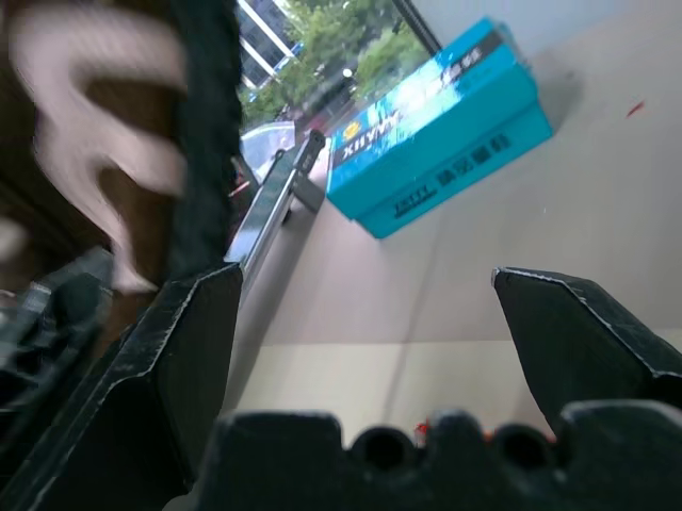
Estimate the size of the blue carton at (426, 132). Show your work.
Physical size ≈ 22.0 cm
Opposite edges: (327, 194), (529, 70)
Size in the image = √((529 − 327)² + (194 − 70)²) = 237 px
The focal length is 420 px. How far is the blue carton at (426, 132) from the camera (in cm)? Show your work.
Distance = focal length × physical size / size in the image = 420 × 22.0 / 237 = 39.0 cm
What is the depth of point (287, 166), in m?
0.695
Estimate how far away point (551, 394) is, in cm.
8.0
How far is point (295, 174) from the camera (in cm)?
66.6
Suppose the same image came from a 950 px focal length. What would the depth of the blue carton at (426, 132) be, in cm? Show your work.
Distance = focal length × physical size / size in the image = 950 × 22.0 / 237 = 88.2 cm
